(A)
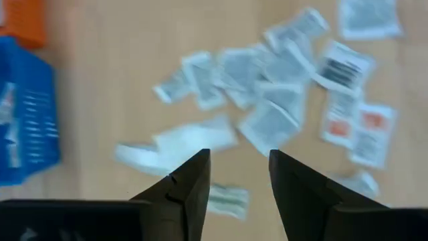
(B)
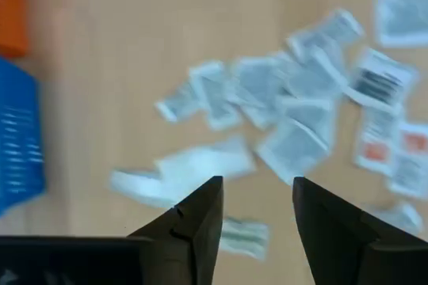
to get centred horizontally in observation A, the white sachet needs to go left.
